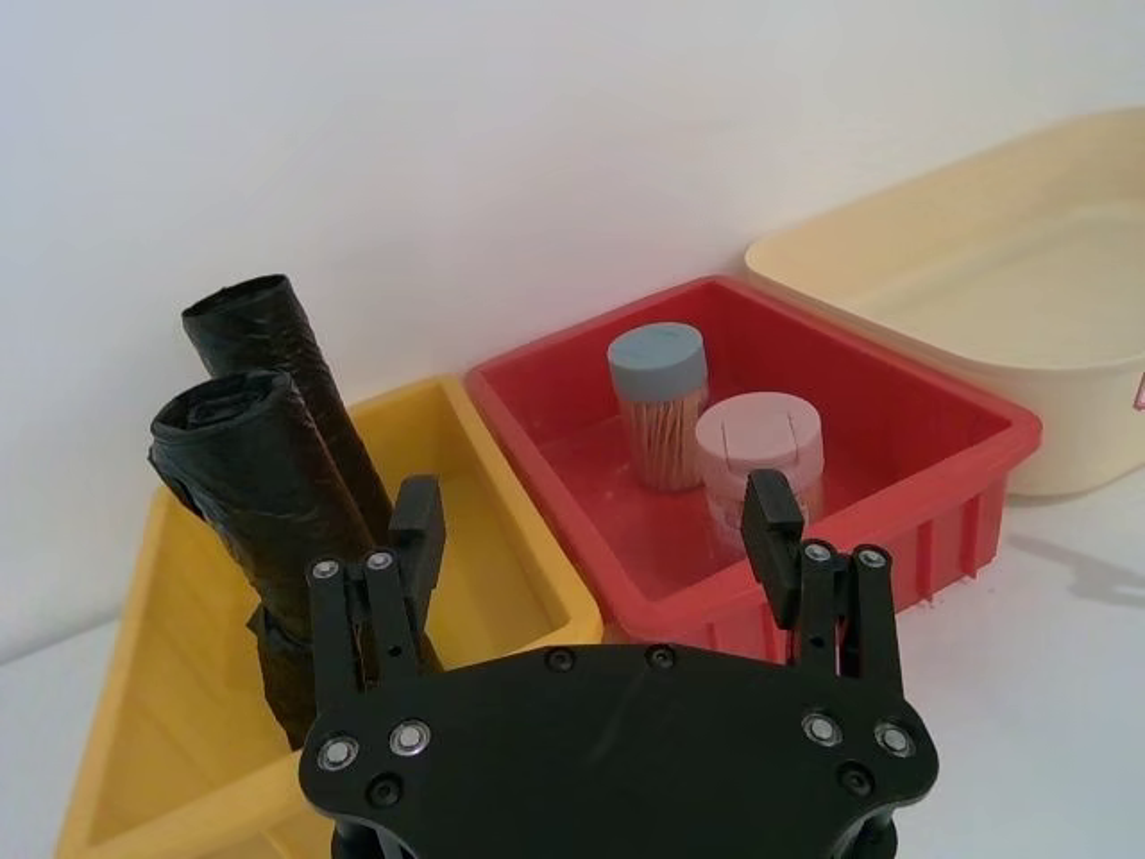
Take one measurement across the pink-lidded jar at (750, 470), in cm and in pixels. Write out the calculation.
True size ≈ 4.8 cm
Endpoints: (703, 477), (823, 460)
Size in pixels = √((823 - 703)² + (477 - 460)²) = 121 px
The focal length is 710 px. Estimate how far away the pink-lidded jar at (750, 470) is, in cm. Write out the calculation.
Depth = focal length × true size / size in pixels = 710 × 4.8 / 121 = 28.2 cm
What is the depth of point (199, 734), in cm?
29.5
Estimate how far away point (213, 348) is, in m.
0.31
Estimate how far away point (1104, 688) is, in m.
0.26
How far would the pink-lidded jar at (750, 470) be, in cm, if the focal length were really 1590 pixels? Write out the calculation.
Depth = focal length × true size / size in pixels = 1590 × 4.8 / 121 = 63.1 cm
